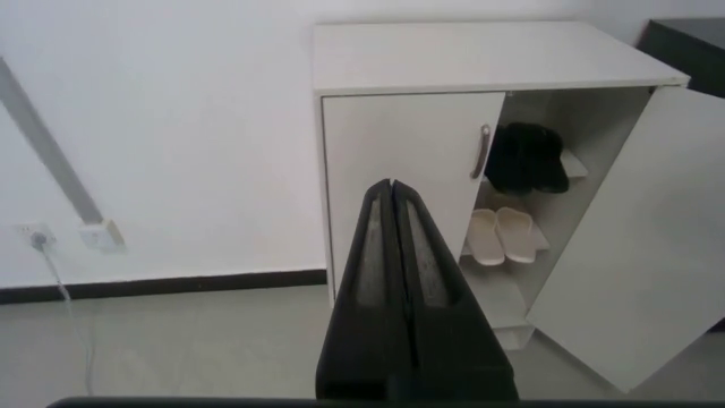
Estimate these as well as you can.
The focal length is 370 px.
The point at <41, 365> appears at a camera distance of 42.4in.
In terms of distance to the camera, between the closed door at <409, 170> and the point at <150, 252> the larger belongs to the point at <150, 252>.
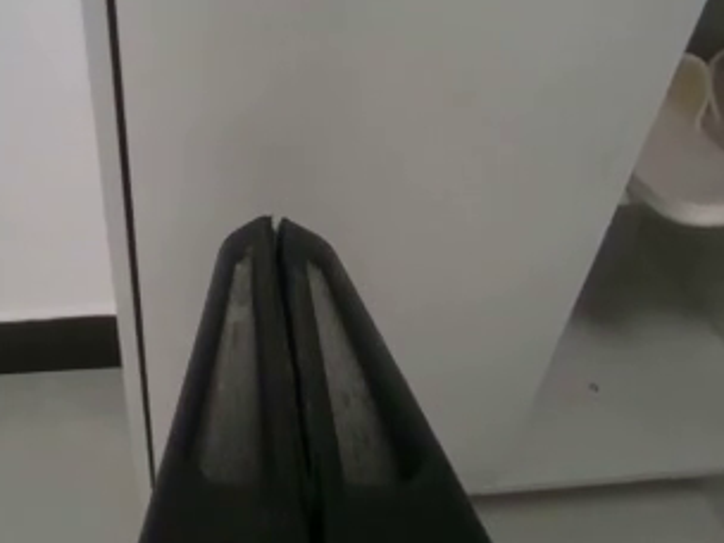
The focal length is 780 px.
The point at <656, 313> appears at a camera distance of 32.2in.
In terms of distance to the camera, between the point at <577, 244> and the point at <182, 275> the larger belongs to the point at <577, 244>.
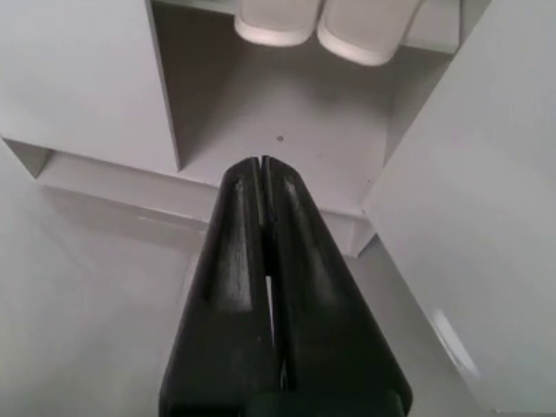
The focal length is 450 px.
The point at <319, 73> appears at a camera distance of 30.3in.
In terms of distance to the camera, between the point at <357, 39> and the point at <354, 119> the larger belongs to the point at <354, 119>.
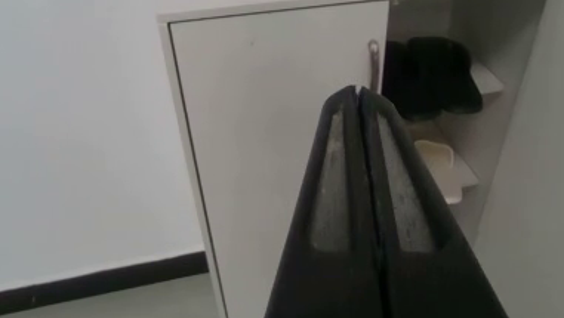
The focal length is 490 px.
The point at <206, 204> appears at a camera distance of 27.8in.
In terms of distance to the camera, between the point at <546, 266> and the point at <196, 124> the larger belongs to the point at <546, 266>.
